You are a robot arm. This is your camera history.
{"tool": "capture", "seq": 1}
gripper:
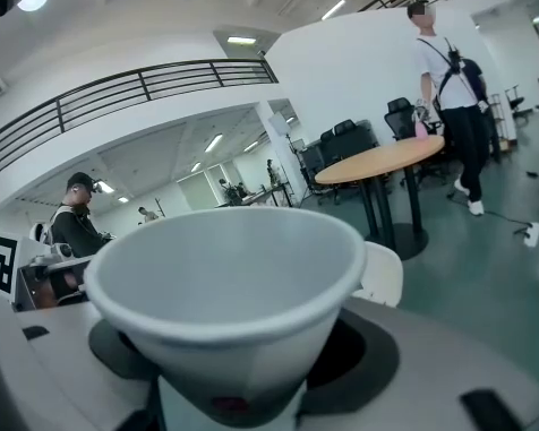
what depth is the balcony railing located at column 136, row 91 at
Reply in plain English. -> About 1.91 m.
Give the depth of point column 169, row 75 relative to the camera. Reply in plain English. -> Maybe 2.22 m.
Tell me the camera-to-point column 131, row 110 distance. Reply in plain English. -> It's roughly 1.79 m from the lens.
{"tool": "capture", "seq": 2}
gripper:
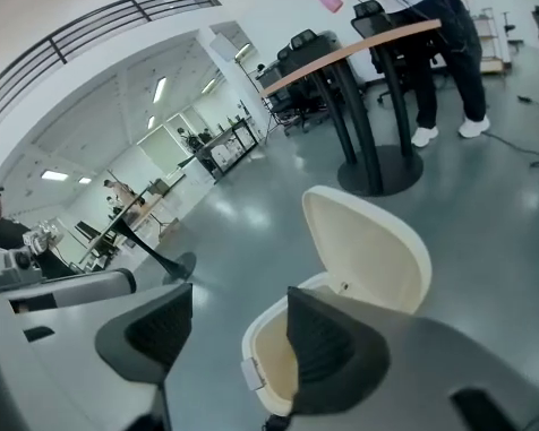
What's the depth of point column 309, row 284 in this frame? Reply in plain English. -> Roughly 0.37 m from the viewpoint.
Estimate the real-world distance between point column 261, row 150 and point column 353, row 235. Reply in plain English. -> The distance is about 2.60 m.
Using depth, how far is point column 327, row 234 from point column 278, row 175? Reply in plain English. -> roughly 1.52 m
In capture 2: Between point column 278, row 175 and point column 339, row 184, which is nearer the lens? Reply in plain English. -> Point column 339, row 184.
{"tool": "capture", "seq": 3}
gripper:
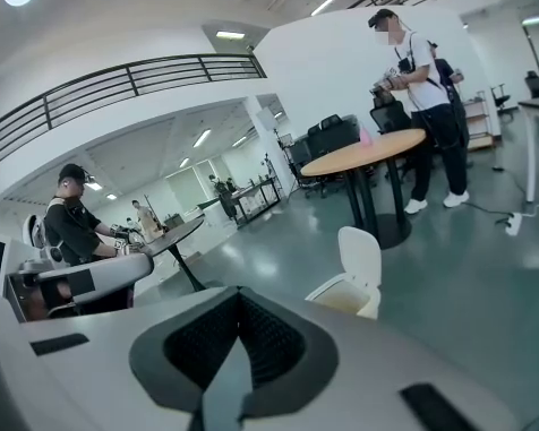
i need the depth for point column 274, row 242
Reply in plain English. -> It's about 2.12 m away.
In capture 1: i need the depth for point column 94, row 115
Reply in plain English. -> Approximately 1.55 m.
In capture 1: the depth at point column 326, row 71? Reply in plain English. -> Around 2.67 m.
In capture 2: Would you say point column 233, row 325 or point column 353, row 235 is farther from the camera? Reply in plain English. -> I think point column 233, row 325.
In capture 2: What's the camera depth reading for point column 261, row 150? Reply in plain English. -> About 2.56 m from the camera.
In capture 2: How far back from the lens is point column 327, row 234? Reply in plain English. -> I'd estimate 0.25 m.
